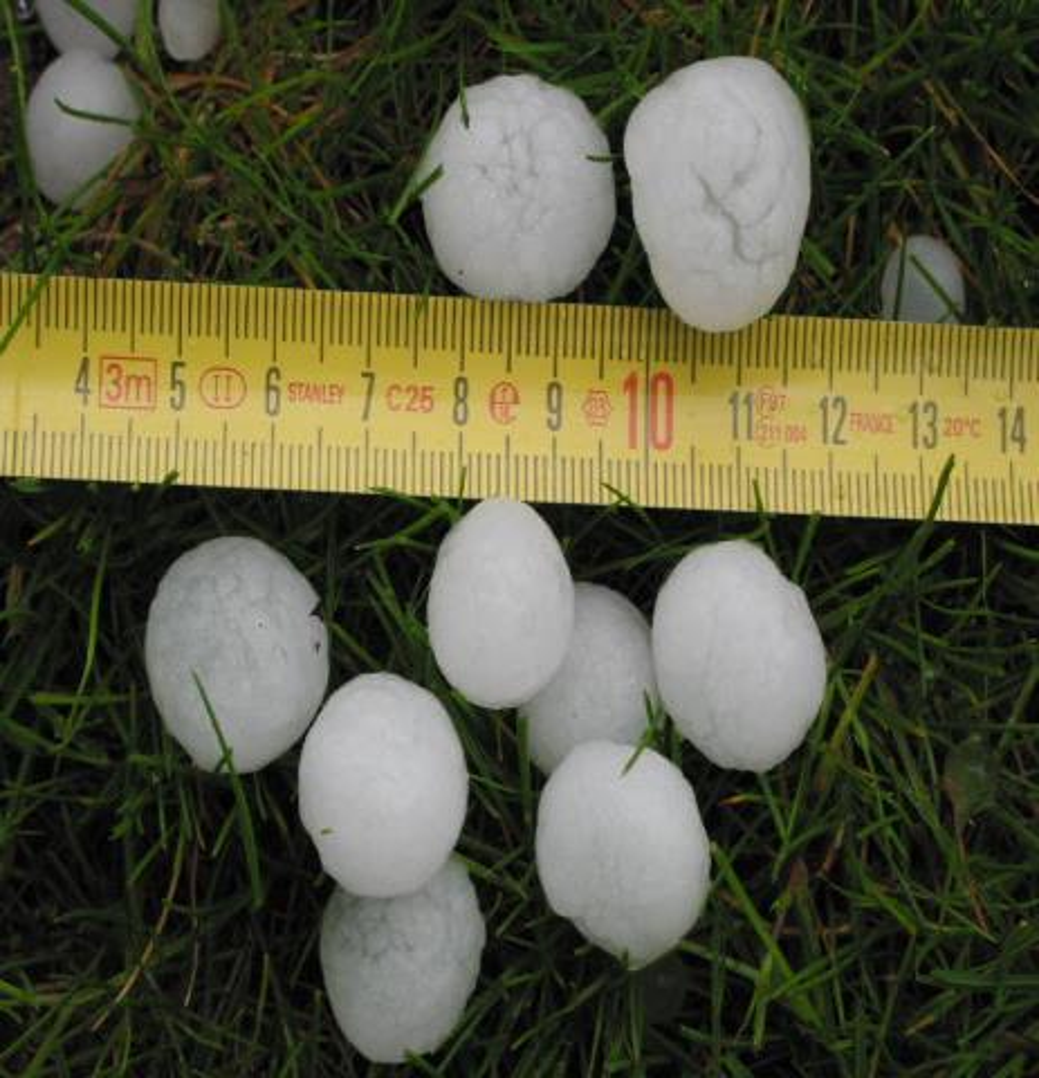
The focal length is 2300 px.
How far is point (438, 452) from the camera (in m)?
0.259
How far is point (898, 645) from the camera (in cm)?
26.1
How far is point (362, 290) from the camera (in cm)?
26.7
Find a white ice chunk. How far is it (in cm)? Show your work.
Pixel: (721, 187)
Opposite edges: (719, 59), (721, 329)
Apparent size = √((721 - 719)² + (329 - 59)²) = 270 px
Physical size ≈ 2.9 cm
Depth = focal length × physical size / apparent size = 2300 × 2.9 / 270 = 24.7 cm
